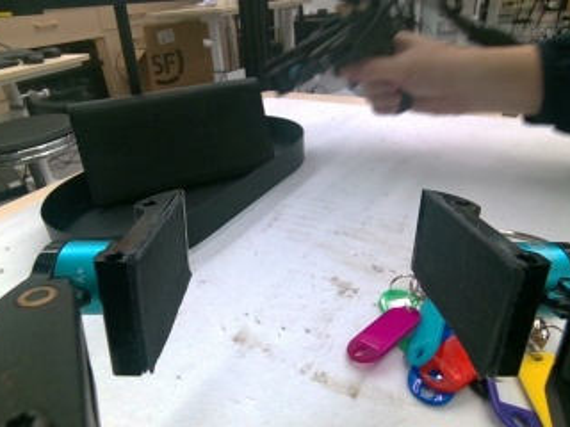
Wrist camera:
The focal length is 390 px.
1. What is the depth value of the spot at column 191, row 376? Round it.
20 centimetres
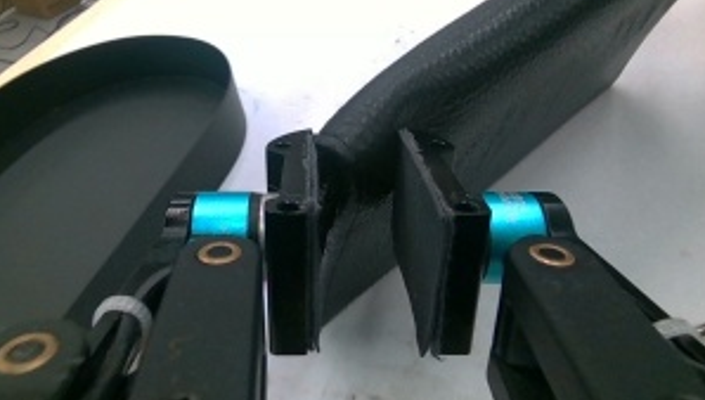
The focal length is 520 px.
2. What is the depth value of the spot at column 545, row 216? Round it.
9 centimetres
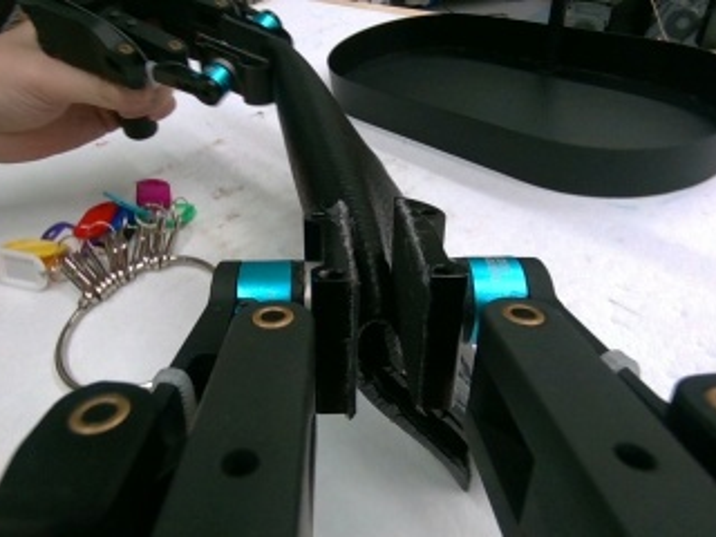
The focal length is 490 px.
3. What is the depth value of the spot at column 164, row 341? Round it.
23 centimetres
